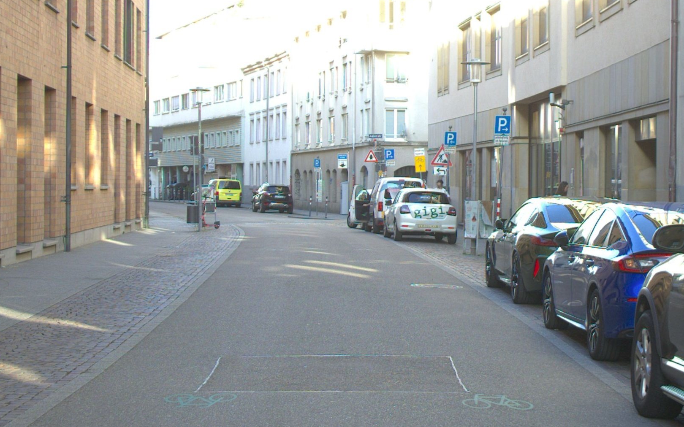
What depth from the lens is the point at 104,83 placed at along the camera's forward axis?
36.5m

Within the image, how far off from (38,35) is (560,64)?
14.2 metres

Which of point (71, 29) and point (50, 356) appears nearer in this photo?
point (50, 356)

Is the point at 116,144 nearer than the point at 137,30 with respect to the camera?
Yes

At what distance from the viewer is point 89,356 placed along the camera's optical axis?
1298 centimetres

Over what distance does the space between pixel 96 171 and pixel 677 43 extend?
16.3m

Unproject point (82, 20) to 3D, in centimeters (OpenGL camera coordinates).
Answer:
(-567, 421, -3173)

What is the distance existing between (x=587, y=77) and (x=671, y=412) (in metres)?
24.5

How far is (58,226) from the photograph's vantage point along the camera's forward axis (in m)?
30.9

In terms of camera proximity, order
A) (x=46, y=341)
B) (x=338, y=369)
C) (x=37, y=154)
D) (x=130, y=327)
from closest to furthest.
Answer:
(x=338, y=369) < (x=46, y=341) < (x=130, y=327) < (x=37, y=154)

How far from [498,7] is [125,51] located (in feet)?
42.1

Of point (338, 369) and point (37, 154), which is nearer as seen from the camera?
point (338, 369)

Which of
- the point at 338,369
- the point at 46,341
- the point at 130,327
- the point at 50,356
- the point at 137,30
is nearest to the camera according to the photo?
the point at 338,369

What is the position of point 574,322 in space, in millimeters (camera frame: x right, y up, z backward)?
(2457, -1139, -15265)

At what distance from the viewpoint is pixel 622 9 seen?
28.6 meters

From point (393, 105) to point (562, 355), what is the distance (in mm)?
56569

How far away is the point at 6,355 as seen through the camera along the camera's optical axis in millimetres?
13358

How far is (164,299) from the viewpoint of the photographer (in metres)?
19.1

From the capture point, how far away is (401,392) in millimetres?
10552

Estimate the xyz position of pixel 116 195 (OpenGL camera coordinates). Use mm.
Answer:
(-6036, 475, -38801)

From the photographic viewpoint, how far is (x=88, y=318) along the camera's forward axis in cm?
1670

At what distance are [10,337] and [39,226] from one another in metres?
13.4

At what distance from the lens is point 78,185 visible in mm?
32098
